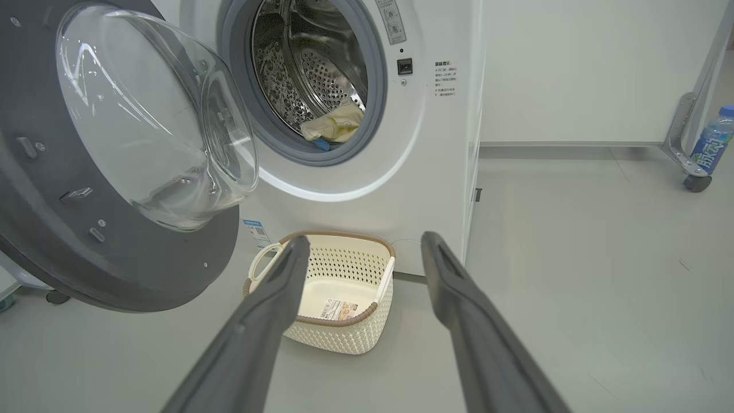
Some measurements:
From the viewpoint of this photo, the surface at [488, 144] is 99.0 cm away.
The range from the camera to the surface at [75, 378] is 58.6 cm.
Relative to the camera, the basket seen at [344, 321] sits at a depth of 42.7 cm.
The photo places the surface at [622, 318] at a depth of 48.2 cm.
